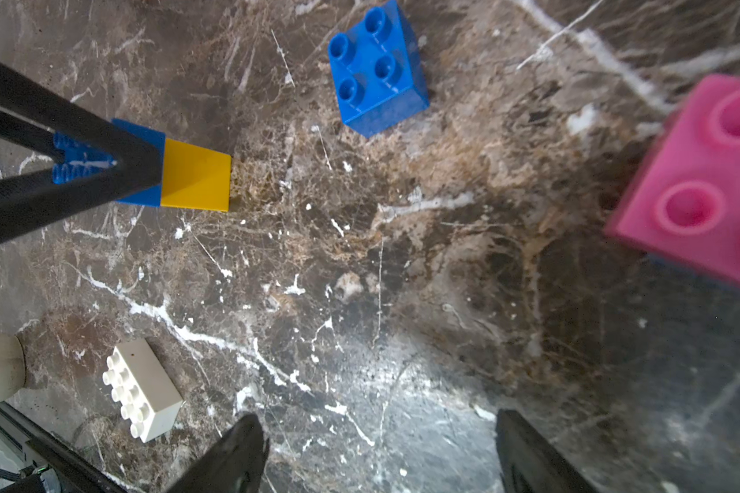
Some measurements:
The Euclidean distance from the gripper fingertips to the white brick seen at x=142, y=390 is 0.209 m.
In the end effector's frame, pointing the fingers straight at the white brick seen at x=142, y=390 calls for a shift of 0.171 m left and 0.084 m down.
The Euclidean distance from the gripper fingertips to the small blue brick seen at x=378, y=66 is 0.116 m.
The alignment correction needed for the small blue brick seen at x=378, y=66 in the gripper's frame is 0.002 m left and 0.098 m up.
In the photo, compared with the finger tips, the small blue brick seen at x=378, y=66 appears higher.
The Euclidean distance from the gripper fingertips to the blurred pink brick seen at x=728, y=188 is 0.099 m.
